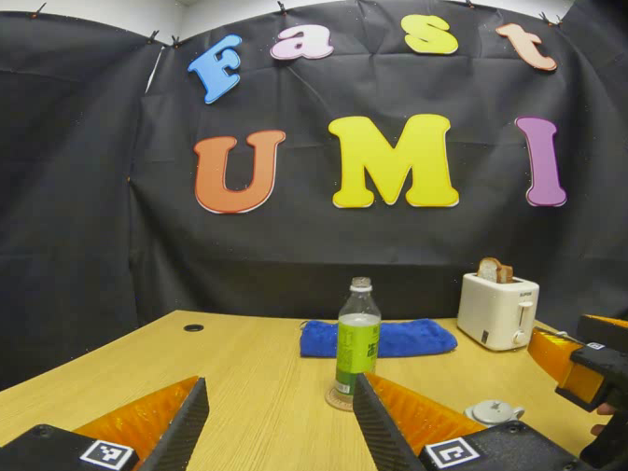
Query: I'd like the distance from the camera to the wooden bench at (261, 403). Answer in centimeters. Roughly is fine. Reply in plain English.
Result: 36 centimeters, roughly.
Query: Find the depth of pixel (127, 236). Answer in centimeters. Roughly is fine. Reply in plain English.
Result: Depth: 86 centimeters.
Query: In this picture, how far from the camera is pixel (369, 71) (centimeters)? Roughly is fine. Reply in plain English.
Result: It's 80 centimeters away.
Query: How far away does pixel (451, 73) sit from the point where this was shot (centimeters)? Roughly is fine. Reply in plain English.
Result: Around 74 centimeters.
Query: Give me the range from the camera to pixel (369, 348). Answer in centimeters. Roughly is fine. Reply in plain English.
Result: Its depth is about 36 centimeters.
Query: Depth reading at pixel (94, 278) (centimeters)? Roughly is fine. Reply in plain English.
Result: It's about 73 centimeters away.
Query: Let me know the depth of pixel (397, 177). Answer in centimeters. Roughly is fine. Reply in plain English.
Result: Close to 77 centimeters.
